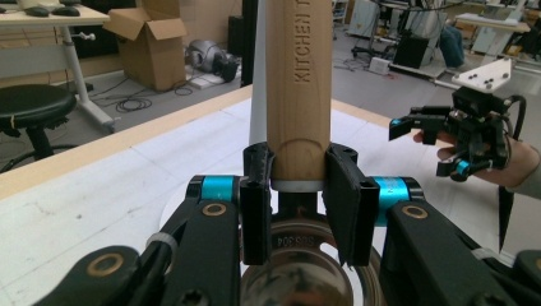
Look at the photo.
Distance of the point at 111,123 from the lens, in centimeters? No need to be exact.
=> 163 cm
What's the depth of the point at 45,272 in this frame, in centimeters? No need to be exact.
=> 26 cm
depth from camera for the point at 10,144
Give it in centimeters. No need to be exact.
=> 140 cm
